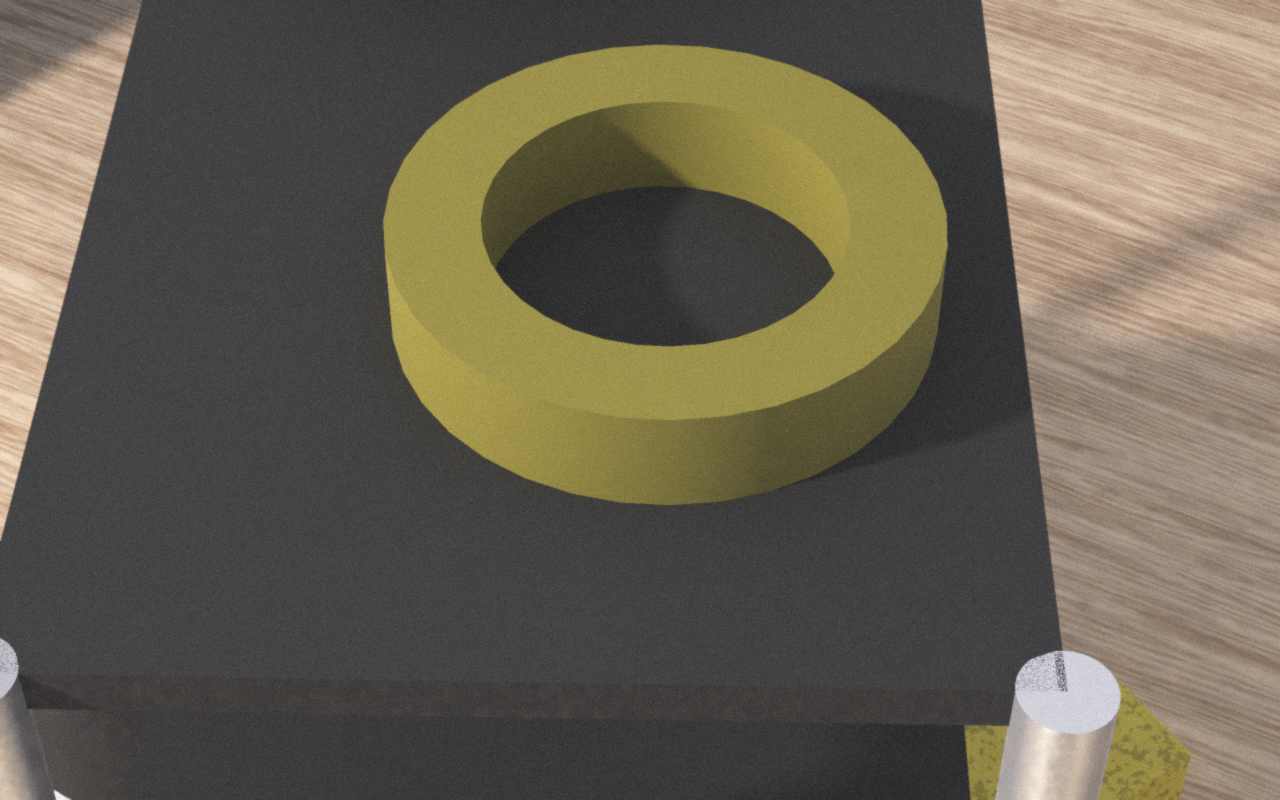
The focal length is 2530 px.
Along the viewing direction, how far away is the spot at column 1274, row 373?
roughly 129 cm
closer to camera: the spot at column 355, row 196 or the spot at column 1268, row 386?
the spot at column 355, row 196
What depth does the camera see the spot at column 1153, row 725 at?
roughly 109 cm
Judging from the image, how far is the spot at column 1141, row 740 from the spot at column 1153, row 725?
roughly 1 cm
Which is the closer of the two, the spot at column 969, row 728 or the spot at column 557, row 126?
the spot at column 557, row 126
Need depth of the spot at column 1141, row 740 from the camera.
roughly 108 cm
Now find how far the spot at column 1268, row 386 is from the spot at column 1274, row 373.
roughly 1 cm
